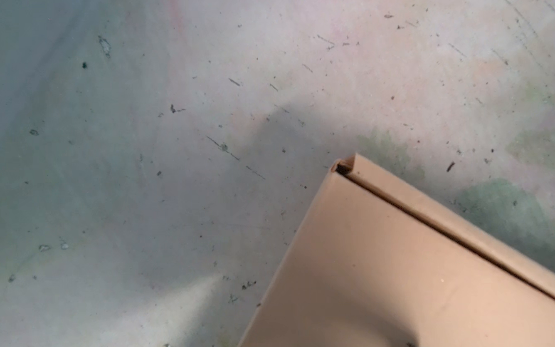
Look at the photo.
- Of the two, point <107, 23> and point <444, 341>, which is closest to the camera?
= point <444, 341>
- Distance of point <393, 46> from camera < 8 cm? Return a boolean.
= False
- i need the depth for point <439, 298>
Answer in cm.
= 8.2
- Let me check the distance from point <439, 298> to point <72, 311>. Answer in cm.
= 16.1
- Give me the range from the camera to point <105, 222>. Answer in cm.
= 13.7
